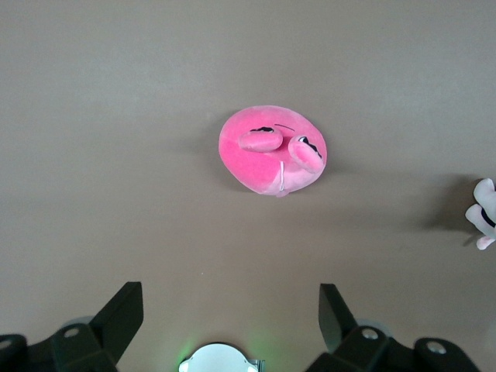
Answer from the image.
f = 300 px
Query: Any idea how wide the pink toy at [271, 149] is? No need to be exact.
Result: 17cm.
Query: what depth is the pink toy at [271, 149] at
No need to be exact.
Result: 42cm.
